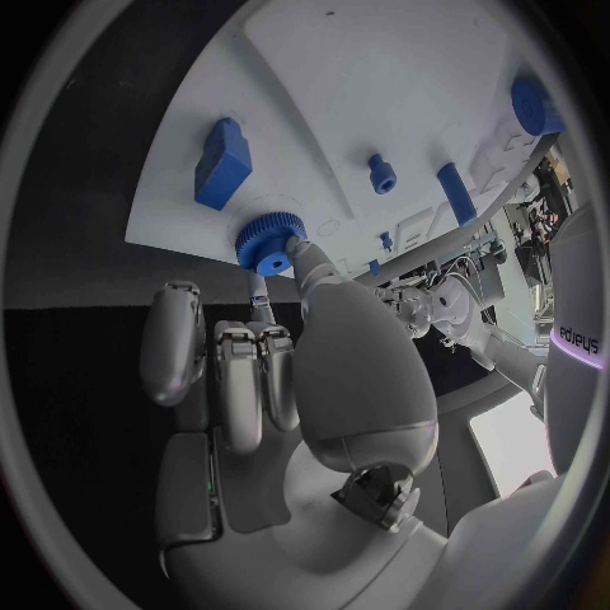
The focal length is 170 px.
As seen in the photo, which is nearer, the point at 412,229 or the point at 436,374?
the point at 412,229

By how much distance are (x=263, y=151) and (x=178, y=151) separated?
0.040 m

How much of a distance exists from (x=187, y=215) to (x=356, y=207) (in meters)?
0.115

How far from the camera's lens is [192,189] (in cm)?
7.2

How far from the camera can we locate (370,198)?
0.108 metres

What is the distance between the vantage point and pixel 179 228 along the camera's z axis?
0.294ft

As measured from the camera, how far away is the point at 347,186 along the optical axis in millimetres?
92

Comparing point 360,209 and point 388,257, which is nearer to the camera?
point 360,209

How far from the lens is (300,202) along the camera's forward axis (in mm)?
112

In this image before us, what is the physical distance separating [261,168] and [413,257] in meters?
0.492

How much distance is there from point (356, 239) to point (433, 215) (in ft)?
0.394

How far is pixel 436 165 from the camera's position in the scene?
0.084 meters

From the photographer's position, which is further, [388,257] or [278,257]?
[388,257]

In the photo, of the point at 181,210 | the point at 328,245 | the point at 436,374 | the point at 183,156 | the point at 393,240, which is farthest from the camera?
the point at 436,374

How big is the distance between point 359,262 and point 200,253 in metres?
0.250

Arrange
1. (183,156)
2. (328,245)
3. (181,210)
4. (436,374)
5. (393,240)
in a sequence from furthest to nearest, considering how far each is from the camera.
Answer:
(436,374) > (393,240) > (328,245) > (181,210) > (183,156)

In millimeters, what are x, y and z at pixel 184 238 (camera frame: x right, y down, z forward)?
(-81, -37, 99)

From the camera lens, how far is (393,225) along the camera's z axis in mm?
190

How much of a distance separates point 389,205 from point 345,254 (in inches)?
4.39

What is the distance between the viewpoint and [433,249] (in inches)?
16.23

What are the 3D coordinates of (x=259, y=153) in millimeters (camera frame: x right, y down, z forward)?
(-20, -59, 69)

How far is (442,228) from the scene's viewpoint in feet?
0.749

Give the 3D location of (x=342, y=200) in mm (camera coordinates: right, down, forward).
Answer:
(32, -65, 122)
